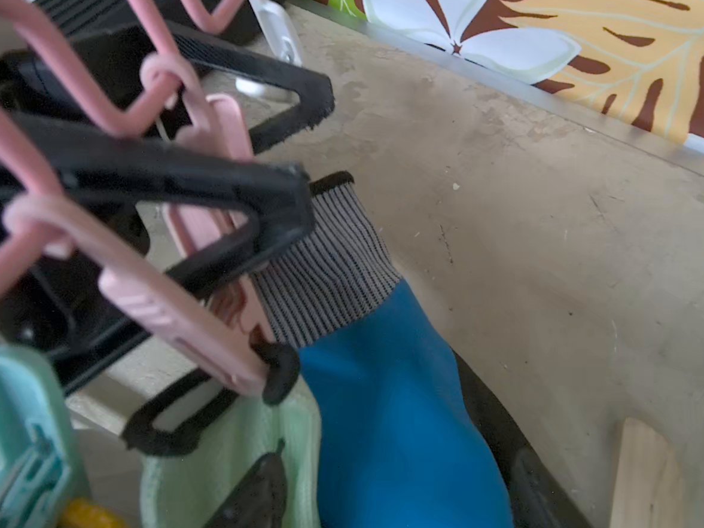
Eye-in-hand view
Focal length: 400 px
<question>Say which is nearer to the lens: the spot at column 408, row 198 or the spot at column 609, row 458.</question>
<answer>spot at column 609, row 458</answer>
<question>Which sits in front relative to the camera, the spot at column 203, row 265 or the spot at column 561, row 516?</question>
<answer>spot at column 561, row 516</answer>
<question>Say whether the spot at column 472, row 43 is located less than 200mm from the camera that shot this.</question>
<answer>nope</answer>
